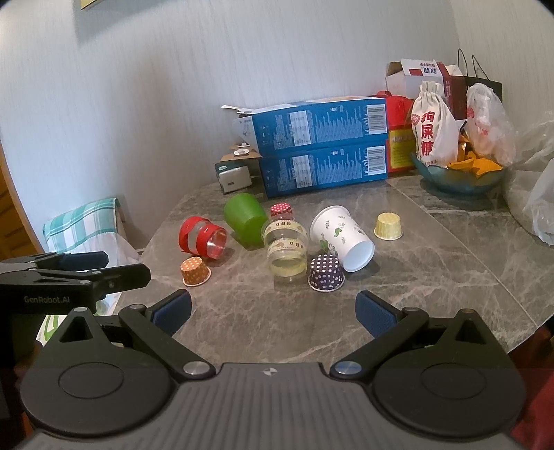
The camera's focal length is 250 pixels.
which nearer pixel [83, 230] vs the teal bowl: The teal bowl
pixel of the green cup: [244, 218]
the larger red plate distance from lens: Not in this picture
white printed paper cup pixel: [340, 236]
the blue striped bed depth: No blue striped bed visible
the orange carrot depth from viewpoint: Not in view
pixel [209, 313] depth: 0.32 m
pixel [444, 140] depth (from camera): 0.41 m
